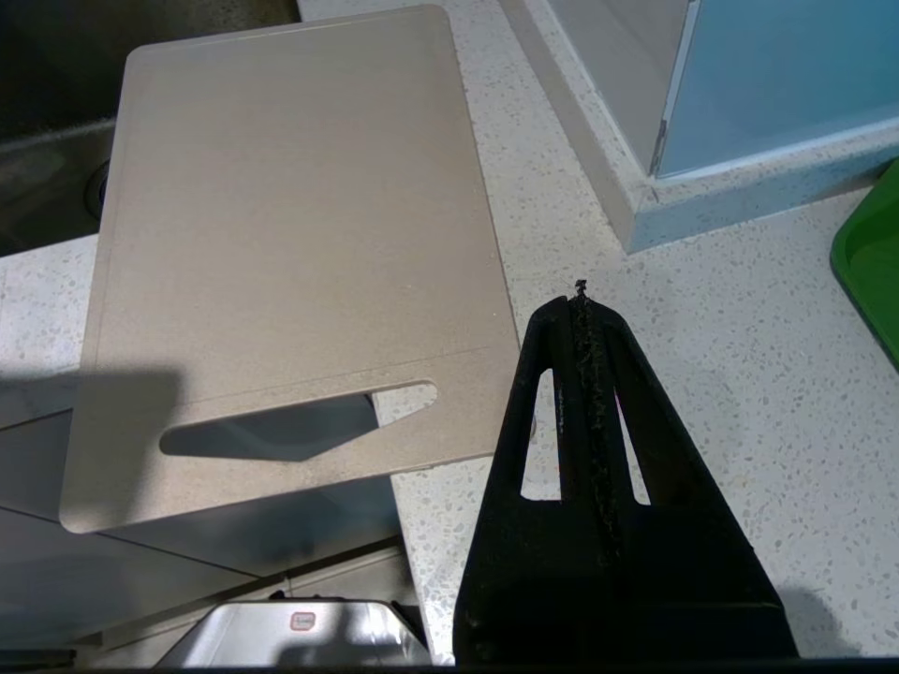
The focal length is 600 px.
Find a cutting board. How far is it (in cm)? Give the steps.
Pixel: (292, 233)
Opposite edges: (90, 294), (492, 223)
Span in pixels = sqrt((492 - 90)^2 + (294 - 223)^2) = 408 px
True span ≈ 25.6 cm
Depth = focal length * true span / span in pixels = 600 * 25.6 / 408 = 37.6 cm
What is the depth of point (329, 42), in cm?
46.8
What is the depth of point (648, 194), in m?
0.346
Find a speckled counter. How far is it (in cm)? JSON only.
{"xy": [742, 392], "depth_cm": 33.6}
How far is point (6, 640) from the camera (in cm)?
88.0
